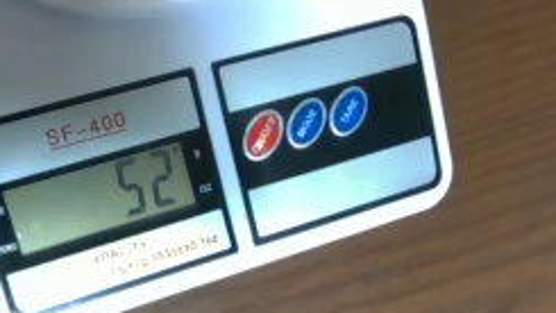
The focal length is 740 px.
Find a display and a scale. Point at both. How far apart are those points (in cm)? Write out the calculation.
Display: at (123, 191), depth ≈ 20.9 cm
Scale: at (184, 123), depth ≈ 21.1 cm
Difference in the image plane ≈ 2.6 cm
Depth difference = 21.1 − 20.9 = 0.2 cm
Distance = √(difference in the image plane² + depth difference²) = √(2.6² + 0.2²) = 2.6 cm
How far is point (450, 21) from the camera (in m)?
0.257
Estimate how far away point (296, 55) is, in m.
0.219
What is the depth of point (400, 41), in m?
0.228
